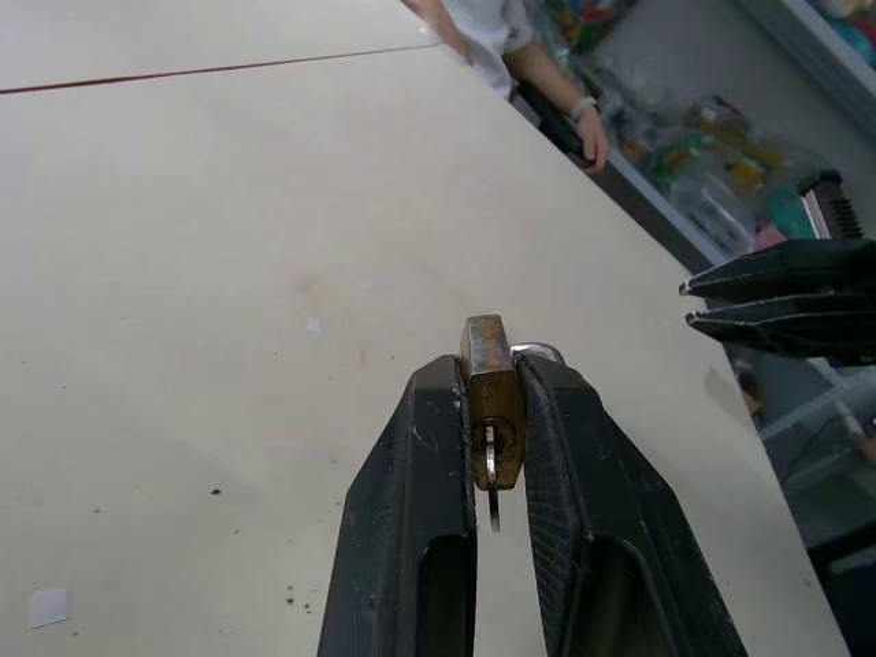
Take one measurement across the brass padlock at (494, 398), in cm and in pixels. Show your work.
Physical span ≈ 3.4 cm
Endpoints: (485, 315), (504, 489)
Span in the image = √((504 − 485)² + (489 − 315)²) = 175 px
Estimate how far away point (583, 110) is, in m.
1.01
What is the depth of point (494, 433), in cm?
9.4
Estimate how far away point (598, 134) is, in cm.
99.2
